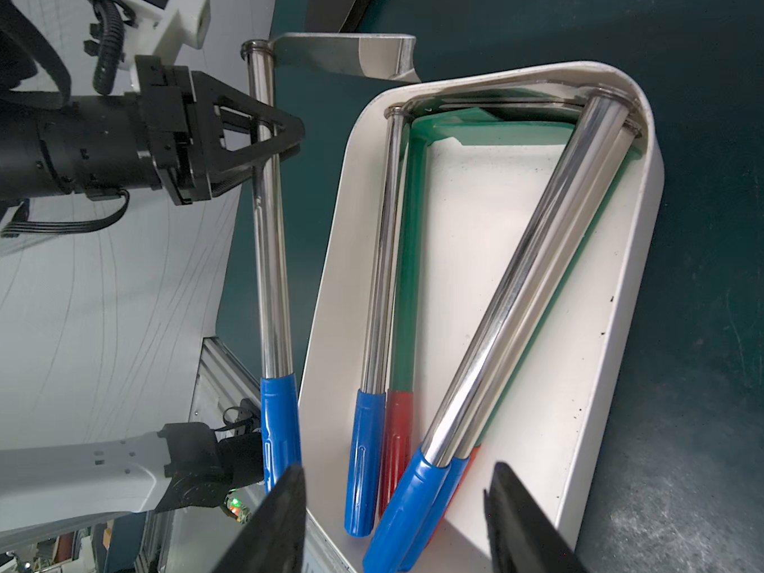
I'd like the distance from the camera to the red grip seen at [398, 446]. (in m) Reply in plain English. Close to 0.339 meters.
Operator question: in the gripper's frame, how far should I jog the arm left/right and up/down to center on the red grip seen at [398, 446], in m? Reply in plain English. Move 0.011 meters to the right and 0.192 meters down.
